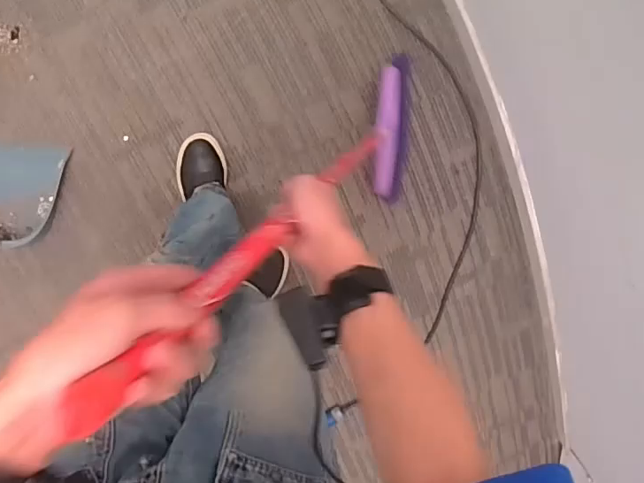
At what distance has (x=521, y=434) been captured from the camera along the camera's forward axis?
1.476 metres

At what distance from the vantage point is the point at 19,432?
8.48 inches

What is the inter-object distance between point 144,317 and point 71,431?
6.9 cm

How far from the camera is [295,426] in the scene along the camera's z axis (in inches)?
21.79

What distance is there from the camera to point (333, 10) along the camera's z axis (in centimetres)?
110.9

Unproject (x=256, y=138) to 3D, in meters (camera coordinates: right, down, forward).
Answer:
(-0.136, -0.224, 1.163)

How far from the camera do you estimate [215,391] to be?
24.18 inches

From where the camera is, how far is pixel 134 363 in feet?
0.818

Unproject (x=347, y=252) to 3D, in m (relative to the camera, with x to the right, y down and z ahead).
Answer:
(0.022, 0.009, 0.460)

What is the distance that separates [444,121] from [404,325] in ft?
2.966

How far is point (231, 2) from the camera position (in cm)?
107.2

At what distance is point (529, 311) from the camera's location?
1364 millimetres

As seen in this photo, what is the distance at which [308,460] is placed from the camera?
1.669 ft

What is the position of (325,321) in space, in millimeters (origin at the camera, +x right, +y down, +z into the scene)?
(3, 66, 453)

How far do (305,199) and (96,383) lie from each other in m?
0.300
